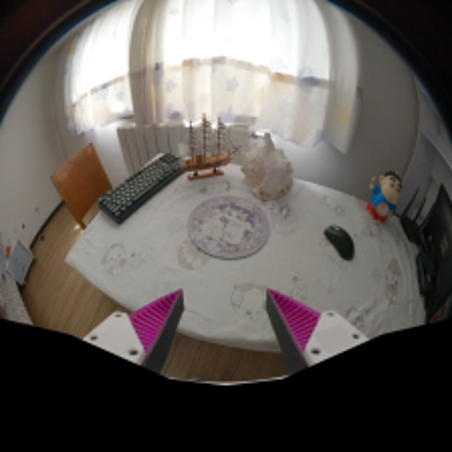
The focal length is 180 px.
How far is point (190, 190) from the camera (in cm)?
57.1
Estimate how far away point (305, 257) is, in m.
0.425
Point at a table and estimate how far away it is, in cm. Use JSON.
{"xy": [142, 273], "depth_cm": 37.1}
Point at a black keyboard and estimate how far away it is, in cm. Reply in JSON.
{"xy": [140, 188], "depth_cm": 51.3}
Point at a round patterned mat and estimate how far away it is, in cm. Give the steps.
Position in the image: (229, 231)
Edges: (188, 228), (269, 228)
Apparent span = 269 - 188 = 81 px
True span ≈ 22.1 cm
Distance = focal length × true span / apparent span = 180 × 22.1 / 81 = 49.1 cm
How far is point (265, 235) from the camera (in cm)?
46.4
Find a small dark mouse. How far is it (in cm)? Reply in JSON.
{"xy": [340, 241], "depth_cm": 43.3}
